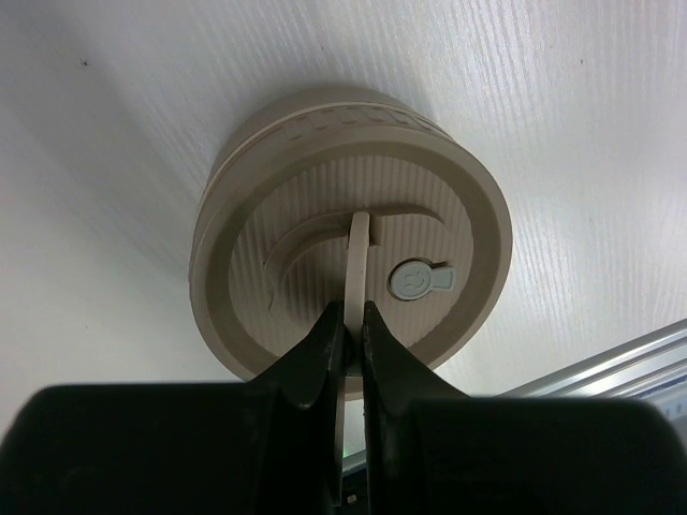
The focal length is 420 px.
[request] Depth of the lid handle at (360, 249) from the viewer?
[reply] Depth: 129 mm.
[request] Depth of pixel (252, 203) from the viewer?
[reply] Depth: 125 mm.
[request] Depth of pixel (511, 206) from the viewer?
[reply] Depth: 219 mm.
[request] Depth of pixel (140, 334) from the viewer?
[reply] Depth: 222 mm.
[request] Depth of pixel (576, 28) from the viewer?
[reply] Depth: 174 mm.
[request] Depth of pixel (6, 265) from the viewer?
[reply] Depth: 186 mm.
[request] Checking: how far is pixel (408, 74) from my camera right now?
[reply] Roughly 172 mm.
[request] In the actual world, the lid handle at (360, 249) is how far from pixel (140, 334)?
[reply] Straight line: 154 mm.
